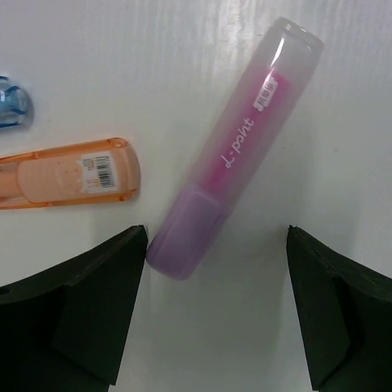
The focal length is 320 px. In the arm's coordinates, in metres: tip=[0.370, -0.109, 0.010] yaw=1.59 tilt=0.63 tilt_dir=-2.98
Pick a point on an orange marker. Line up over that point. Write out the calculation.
Orange marker: at (46, 173)
Where the gripper would land: (213, 236)
Offset right in the image ≈ -0.068 m
Offset up in the image ≈ 0.031 m
Image right, in the arm's axes = (cos(yaw), sin(yaw)) = (cos(1.59), sin(1.59)) = (-0.019, 1.000)
Image up, in the arm's axes = (-sin(yaw), cos(yaw)) = (-1.000, -0.019)
Move = offset right × image right + offset up × image up = -0.068 × (-0.019, 1.000) + 0.031 × (-1.000, -0.019) = (-0.030, -0.069) m
Target = tip + move = (0.370, -0.109) + (-0.030, -0.069) = (0.340, -0.178) m
Distance to move = √((-0.030)² + (-0.069)²) = 0.075 m
Lined up before moving (within 0.02 m)? 0.075 ≥ 0.02, so no
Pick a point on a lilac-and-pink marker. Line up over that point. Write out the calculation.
Lilac-and-pink marker: at (233, 147)
Where the gripper would land: (213, 236)
Offset right in the image ≈ 0.010 m
Offset up in the image ≈ 0.042 m
Image right, in the arm's axes = (cos(yaw), sin(yaw)) = (cos(1.59), sin(1.59)) = (-0.019, 1.000)
Image up, in the arm's axes = (-sin(yaw), cos(yaw)) = (-1.000, -0.019)
Move = offset right × image right + offset up × image up = 0.010 × (-0.019, 1.000) + 0.042 × (-1.000, -0.019) = (-0.042, 0.009) m
Target = tip + move = (0.370, -0.109) + (-0.042, 0.009) = (0.328, -0.100) m
Distance to move = √((-0.042)² + 0.009²) = 0.043 m
Lined up before moving (within 0.02 m)? 0.043 ≥ 0.02, so no
